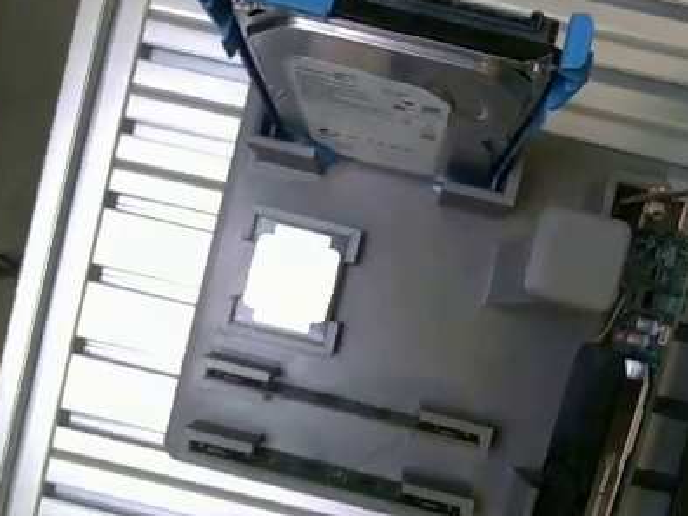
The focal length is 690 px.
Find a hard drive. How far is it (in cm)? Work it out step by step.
Pixel: (376, 70)
Opposite edges: (220, 28), (546, 112)
Span in pixels = √((546 - 220)² + (112 - 28)²) = 337 px
Real span ≈ 11.0 cm
Distance = focal length × real span / span in pixels = 690 × 11.0 / 337 = 22.5 cm
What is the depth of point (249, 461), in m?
0.34
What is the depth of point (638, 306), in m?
0.29
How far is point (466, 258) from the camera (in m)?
0.35
